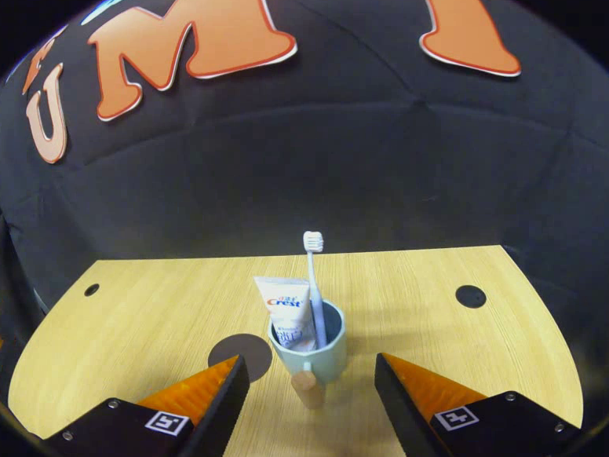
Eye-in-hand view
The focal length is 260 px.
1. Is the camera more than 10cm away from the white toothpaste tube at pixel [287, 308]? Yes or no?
yes
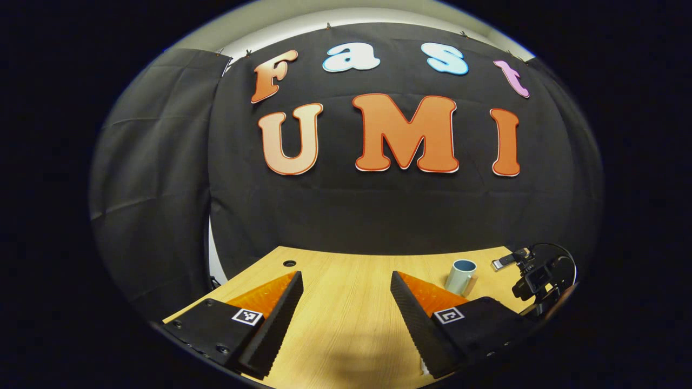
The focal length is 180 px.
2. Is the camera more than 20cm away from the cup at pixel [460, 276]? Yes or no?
yes
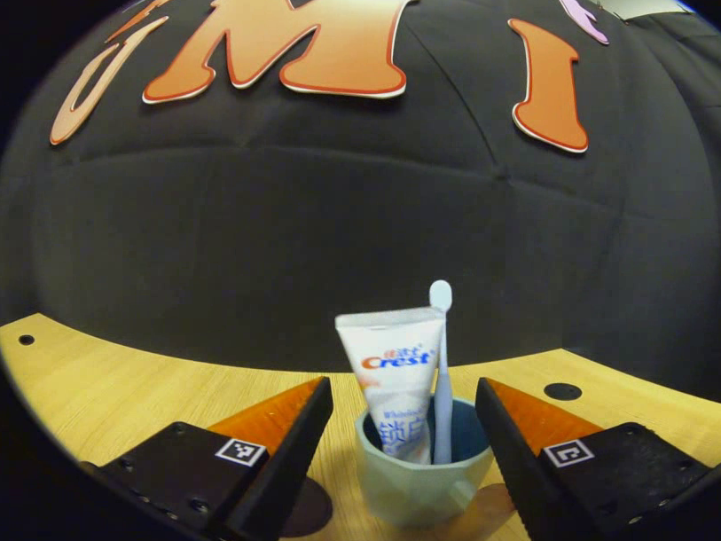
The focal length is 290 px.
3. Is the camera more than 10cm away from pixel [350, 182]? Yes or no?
yes
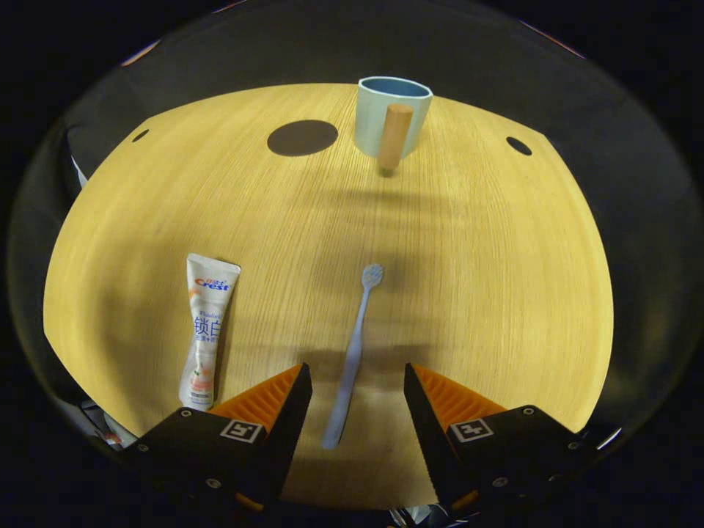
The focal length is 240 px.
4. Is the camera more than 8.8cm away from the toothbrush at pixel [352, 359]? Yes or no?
yes
